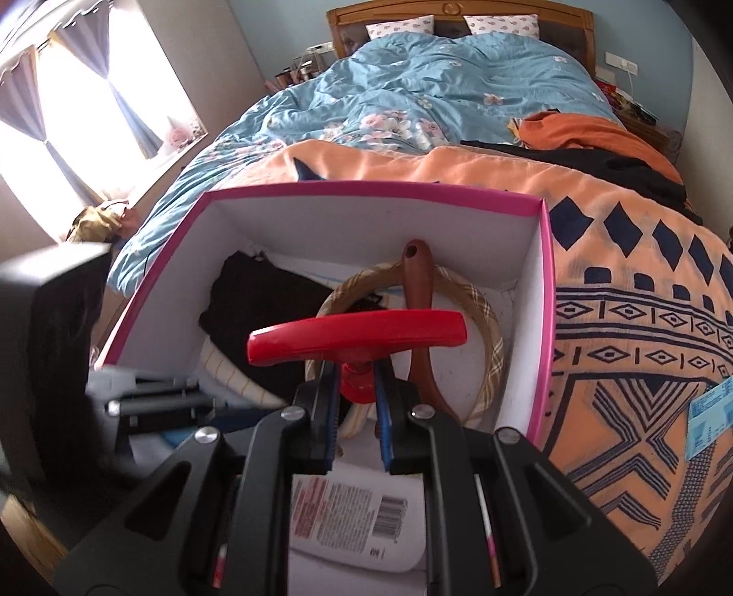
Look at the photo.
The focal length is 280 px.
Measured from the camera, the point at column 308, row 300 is 24.0 centimeters away.
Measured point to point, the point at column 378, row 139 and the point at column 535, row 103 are 54.0 centimeters apart.
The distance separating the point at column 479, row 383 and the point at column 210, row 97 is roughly 262.8 centimeters.
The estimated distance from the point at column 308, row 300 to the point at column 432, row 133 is 55.3 centimeters.
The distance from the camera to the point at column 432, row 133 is 57.8 centimeters.
